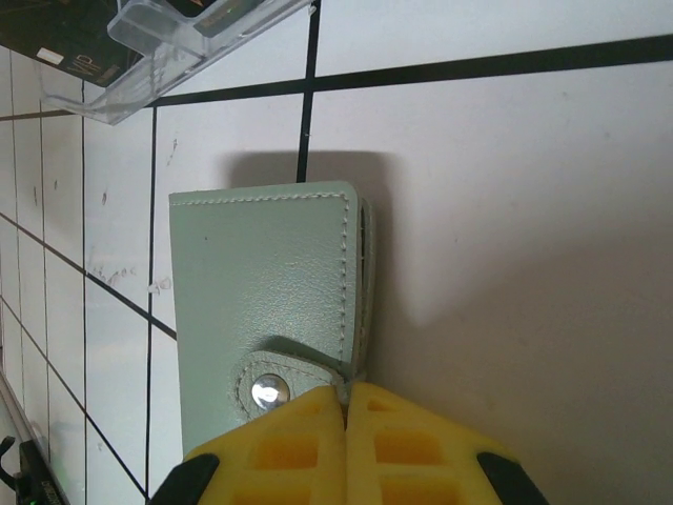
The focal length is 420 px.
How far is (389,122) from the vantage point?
0.325 feet

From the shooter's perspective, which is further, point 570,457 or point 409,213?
point 409,213

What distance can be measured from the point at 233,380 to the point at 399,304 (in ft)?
0.155

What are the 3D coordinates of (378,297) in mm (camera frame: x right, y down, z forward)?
(11, 10, 105)

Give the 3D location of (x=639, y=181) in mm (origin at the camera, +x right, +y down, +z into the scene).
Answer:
(49, -12, 67)

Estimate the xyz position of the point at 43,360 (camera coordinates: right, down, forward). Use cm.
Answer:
(-25.7, 9.1, 36.1)

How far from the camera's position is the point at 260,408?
102 mm

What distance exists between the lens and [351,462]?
6.1 cm

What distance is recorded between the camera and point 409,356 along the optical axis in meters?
0.099

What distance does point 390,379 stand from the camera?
4.08 inches

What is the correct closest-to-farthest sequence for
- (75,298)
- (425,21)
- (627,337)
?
(627,337), (425,21), (75,298)

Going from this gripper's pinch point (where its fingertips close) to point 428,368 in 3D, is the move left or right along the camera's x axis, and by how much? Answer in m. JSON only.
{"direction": "right", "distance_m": 0.019}

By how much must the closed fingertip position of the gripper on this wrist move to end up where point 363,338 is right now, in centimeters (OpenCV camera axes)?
(0.4, -1.5, 0.4)

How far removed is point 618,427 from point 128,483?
0.256 m

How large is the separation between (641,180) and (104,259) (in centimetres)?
25.1

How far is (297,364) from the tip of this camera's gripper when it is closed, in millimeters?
15

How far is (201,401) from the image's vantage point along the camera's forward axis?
0.397 ft

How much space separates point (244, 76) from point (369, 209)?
0.074 m

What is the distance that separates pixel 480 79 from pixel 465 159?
1.6 centimetres

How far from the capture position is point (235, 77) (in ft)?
0.460

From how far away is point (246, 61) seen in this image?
0.136 metres

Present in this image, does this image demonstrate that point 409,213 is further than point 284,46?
No

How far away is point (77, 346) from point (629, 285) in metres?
0.324

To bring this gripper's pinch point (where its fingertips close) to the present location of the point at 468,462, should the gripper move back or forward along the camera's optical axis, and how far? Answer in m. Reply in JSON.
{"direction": "back", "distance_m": 0.033}

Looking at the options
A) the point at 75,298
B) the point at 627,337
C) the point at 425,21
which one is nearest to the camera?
the point at 627,337

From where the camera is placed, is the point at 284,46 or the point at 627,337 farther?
the point at 284,46

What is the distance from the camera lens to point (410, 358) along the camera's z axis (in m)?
0.099
